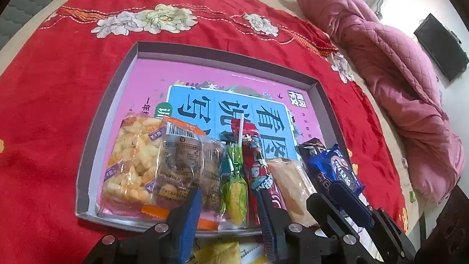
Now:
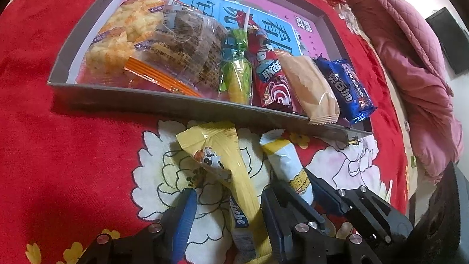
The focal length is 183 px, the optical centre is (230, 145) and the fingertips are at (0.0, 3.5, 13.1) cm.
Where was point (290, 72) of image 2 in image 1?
[281, 185]
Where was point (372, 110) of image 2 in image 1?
[361, 189]
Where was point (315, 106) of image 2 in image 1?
[302, 217]
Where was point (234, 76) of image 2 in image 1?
[232, 198]
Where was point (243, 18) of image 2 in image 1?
[237, 126]
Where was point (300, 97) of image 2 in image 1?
[290, 208]
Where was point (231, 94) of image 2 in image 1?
[231, 214]
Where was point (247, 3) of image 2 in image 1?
[241, 89]
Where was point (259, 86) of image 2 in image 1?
[254, 201]
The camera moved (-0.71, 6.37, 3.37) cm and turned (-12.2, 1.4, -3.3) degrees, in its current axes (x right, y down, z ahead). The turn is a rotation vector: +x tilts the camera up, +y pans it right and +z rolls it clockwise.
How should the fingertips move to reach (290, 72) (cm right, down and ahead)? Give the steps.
Same point in image 1: (281, 185)
Lens distortion: too large to triangulate
Estimated depth: about 13.8 cm
Right of the camera: about 5.0 cm
Down from the camera: about -6.1 cm
Offset = (right, down, depth) - fingertips = (5.0, -6.1, 13.8) - (0.0, 3.5, 13.1) = (5.0, -9.6, 0.7) cm
Is that point where the fingertips would close? no
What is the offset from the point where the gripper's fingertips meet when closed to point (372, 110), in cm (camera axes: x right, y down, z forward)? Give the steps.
Same point in image 1: (361, 189)
Lens distortion: too large to triangulate
Estimated depth: about 15.1 cm
Right of the camera: about 15.3 cm
Down from the camera: about -3.8 cm
Offset = (right, down, depth) - fingertips = (15.3, -3.8, 15.1) - (0.0, 3.5, 13.1) = (15.3, -7.3, 2.0) cm
Is that point where the fingertips would close? no
